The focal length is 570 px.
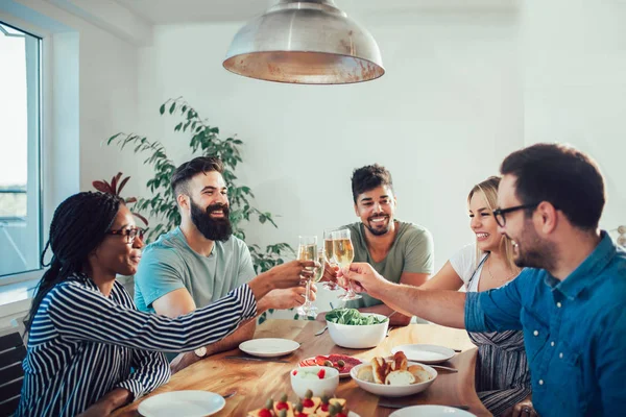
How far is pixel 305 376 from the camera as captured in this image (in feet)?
4.91

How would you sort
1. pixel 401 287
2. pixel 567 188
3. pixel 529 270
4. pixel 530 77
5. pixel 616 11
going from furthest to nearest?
pixel 530 77
pixel 616 11
pixel 401 287
pixel 529 270
pixel 567 188

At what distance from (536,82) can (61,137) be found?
10.4ft

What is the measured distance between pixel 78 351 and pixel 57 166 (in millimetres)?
2482

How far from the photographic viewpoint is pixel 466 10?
4047 millimetres

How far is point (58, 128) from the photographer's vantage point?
3.75m

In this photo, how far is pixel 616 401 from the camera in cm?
132

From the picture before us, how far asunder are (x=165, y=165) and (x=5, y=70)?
111cm

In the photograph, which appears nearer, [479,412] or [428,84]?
[479,412]

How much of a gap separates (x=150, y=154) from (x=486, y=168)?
2541 mm

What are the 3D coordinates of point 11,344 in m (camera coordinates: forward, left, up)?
(2.04, 1.07, -0.49)

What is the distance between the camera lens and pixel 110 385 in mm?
1656

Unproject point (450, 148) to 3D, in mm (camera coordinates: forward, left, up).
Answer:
(4121, -986, 431)

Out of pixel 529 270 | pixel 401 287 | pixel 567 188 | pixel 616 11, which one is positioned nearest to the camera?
pixel 567 188

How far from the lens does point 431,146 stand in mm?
4148

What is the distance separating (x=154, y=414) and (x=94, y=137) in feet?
9.57

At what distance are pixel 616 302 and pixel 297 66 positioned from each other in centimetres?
122

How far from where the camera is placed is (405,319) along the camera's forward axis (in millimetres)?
2504

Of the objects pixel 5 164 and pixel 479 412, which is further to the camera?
pixel 5 164

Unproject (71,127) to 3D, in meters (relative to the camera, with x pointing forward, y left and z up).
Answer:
(3.74, 1.57, 0.53)

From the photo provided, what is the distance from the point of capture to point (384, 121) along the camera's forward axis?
4.20 metres

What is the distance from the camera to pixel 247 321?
7.05 ft

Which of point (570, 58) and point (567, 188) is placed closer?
point (567, 188)
